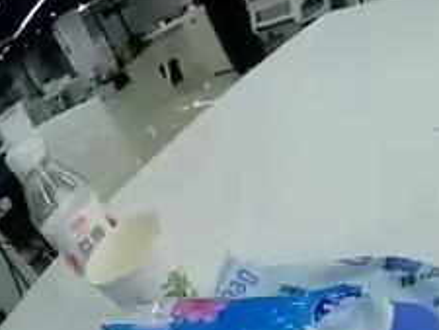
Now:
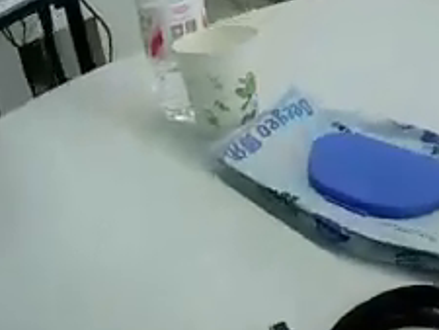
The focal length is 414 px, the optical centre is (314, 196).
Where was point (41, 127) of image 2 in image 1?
out of view
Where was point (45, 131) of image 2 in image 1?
out of view
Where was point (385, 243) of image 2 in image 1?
out of view
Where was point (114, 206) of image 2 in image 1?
out of view
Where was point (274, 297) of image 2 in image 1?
out of view
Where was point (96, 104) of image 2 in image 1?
[63, 310]
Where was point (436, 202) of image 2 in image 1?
out of view
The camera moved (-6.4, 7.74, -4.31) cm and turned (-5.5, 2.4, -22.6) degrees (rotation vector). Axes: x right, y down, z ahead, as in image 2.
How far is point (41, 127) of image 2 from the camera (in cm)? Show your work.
In image 1: out of view, so can't triangulate
Depth ~ 39.1 cm
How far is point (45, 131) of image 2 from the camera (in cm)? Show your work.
In image 1: out of view, so can't triangulate
Depth ~ 38.1 cm
